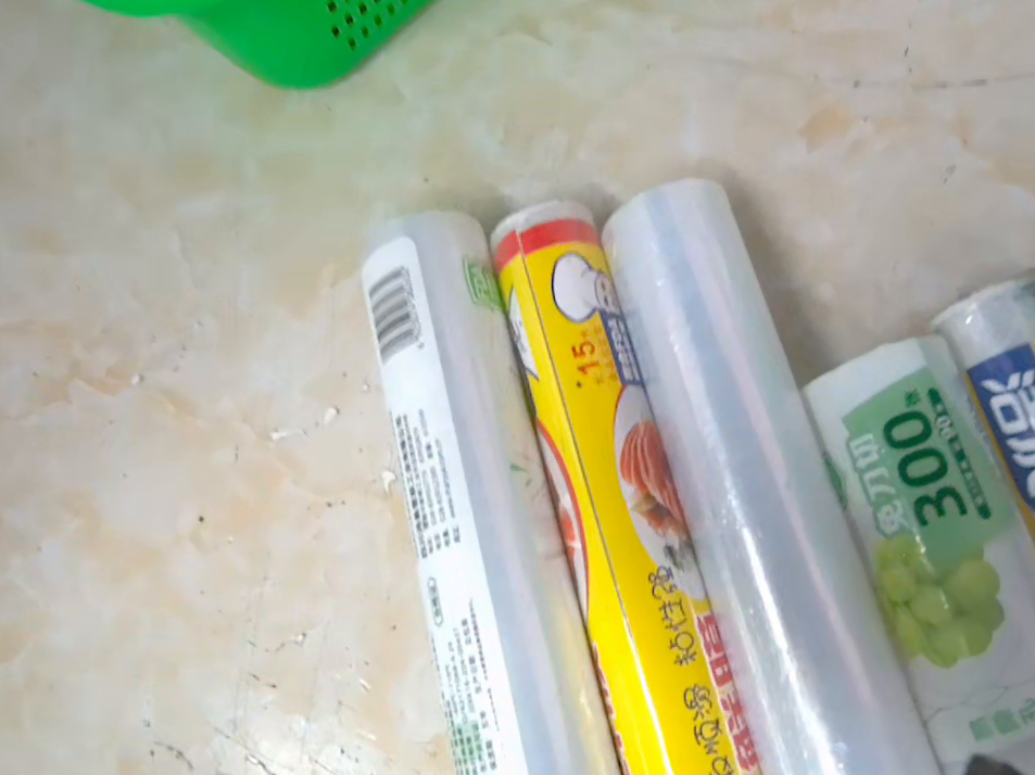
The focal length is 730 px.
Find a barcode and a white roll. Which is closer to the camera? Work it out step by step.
Barcode: at (393, 309), depth: about 24.9 cm
White roll: at (828, 699), depth: about 20.5 cm
Compare the depths: 20.5 < 24.9
Answer: white roll
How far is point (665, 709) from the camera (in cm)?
21.1
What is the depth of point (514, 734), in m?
0.207
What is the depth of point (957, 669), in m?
0.200
